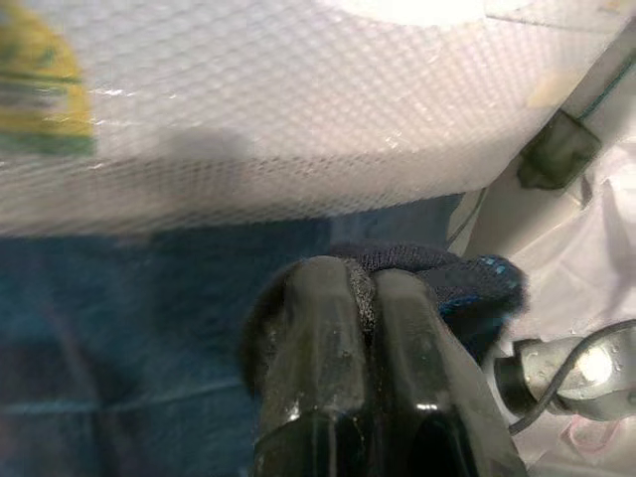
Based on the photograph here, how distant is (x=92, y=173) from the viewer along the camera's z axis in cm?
22.9

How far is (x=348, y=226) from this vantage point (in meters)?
0.37

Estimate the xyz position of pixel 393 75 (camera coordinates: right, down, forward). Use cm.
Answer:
(4.8, -10.6, 25.7)

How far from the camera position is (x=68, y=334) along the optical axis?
0.31m

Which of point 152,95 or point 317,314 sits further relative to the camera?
point 152,95

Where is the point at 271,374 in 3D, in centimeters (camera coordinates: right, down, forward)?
(-0.8, 2.2, 6.7)

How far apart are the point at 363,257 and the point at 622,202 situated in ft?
1.53

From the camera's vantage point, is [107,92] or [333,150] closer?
[107,92]

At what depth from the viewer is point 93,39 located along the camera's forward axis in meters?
0.18

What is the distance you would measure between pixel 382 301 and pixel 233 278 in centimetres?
28.3

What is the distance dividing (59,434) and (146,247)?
0.767 feet

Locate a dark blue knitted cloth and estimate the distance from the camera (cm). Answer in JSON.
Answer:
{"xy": [466, 284], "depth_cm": 11.0}

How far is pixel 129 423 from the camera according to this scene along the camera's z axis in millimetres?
392

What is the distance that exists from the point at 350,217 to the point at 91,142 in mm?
212

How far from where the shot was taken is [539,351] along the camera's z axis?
0.27 meters

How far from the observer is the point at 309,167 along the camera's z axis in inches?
11.36

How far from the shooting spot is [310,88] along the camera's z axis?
0.786ft

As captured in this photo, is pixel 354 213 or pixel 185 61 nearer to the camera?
pixel 185 61
